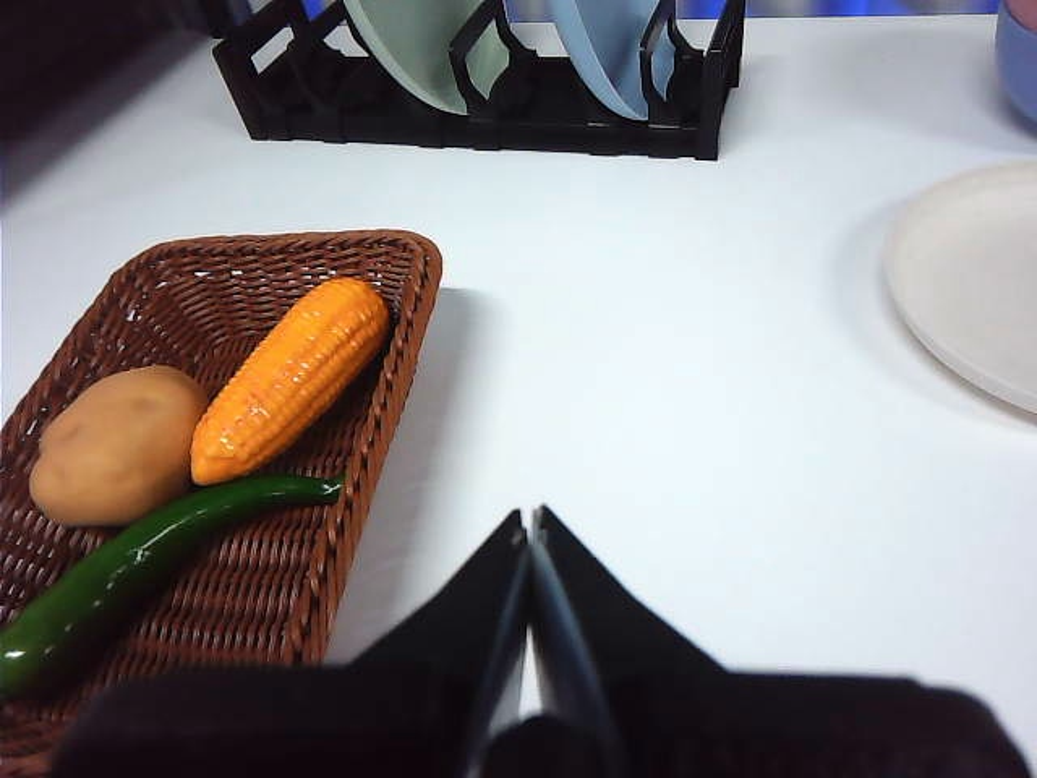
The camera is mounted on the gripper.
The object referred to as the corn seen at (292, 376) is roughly 5 inches long.
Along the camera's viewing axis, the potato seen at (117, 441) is 12 inches out.
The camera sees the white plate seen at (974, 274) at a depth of 16 inches.
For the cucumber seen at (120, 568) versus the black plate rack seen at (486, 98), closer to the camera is the cucumber.
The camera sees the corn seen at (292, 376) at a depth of 13 inches.
